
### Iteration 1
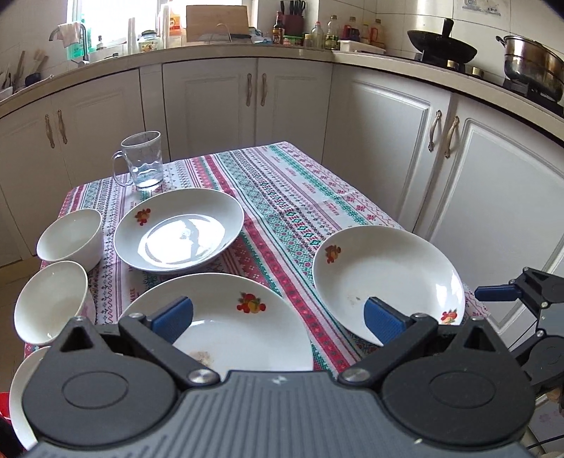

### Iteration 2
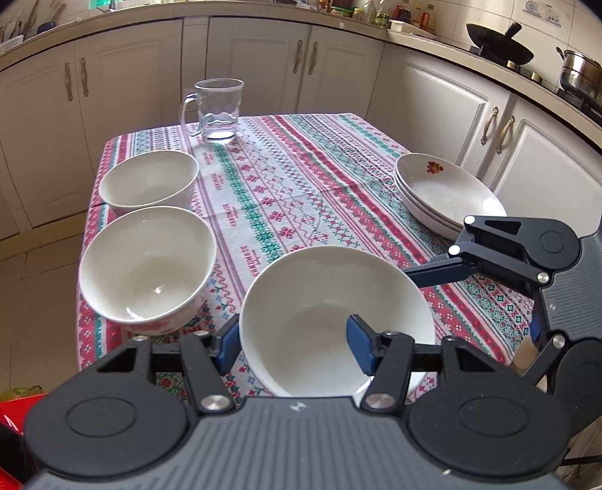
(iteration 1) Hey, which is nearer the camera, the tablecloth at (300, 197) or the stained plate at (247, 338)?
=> stained plate
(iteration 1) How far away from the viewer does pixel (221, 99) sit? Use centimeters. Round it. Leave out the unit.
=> 94
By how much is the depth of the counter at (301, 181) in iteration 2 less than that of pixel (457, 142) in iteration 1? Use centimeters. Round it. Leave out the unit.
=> 27
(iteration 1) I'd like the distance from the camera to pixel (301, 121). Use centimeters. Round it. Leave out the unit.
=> 115
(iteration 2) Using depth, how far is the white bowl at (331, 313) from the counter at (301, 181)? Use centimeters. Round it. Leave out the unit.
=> 24
